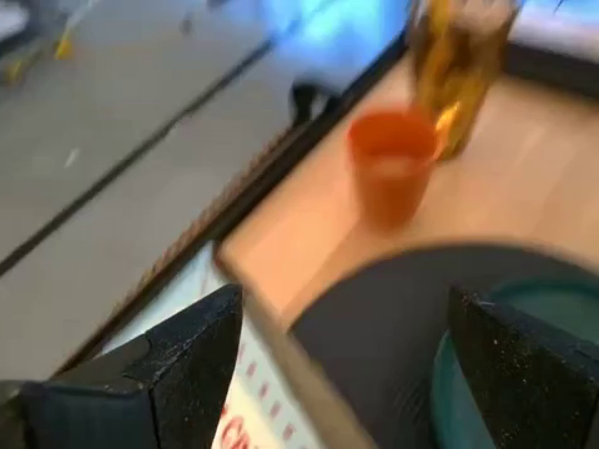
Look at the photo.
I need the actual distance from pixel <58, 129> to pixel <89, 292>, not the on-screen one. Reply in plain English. Straight line: 110.2 cm.
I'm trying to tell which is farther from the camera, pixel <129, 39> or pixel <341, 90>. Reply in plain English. I think pixel <129, 39>.
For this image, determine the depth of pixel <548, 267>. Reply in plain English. Roughly 35.1 cm from the viewpoint.
